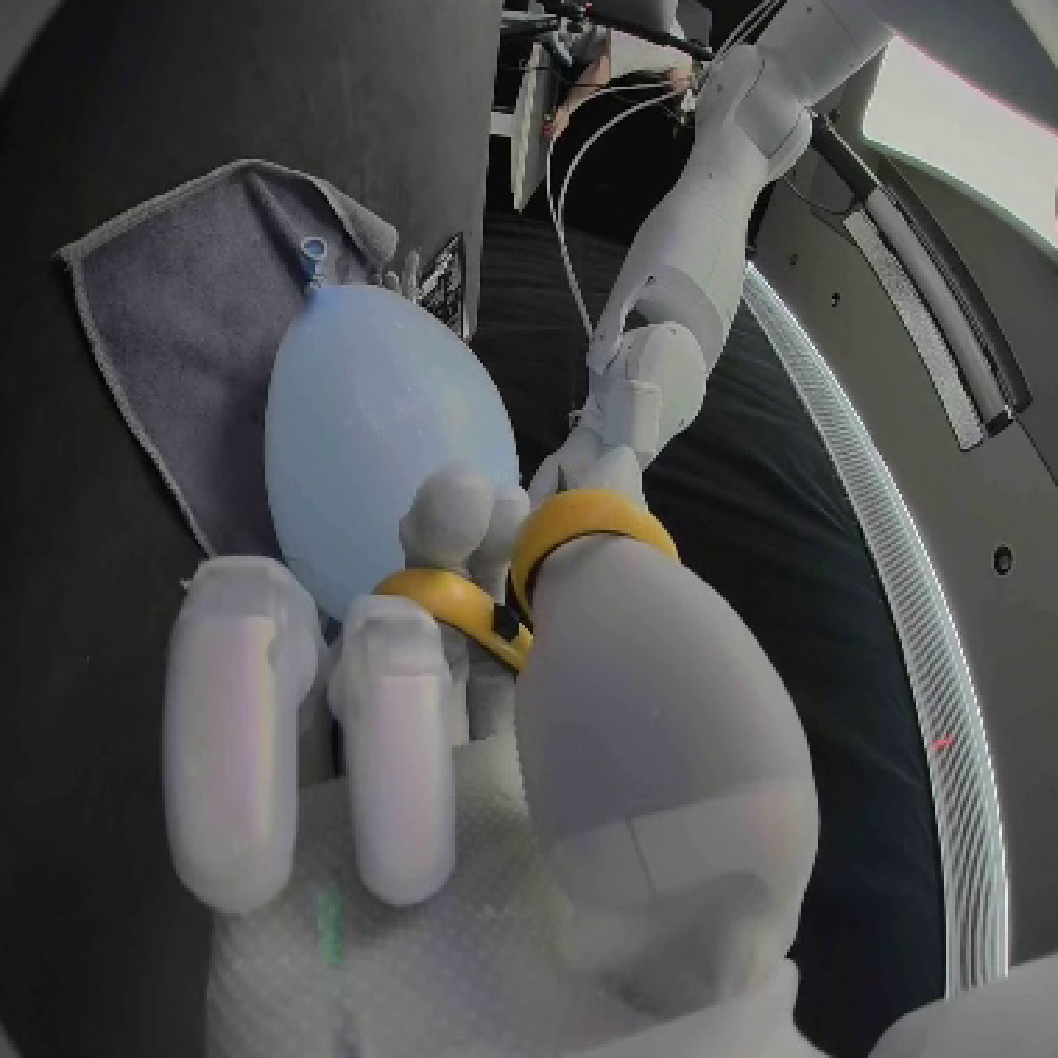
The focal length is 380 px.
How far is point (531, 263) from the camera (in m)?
1.78
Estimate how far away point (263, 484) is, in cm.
21.1
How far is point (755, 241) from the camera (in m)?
2.08
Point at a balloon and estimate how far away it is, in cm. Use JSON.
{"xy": [372, 395], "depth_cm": 16.8}
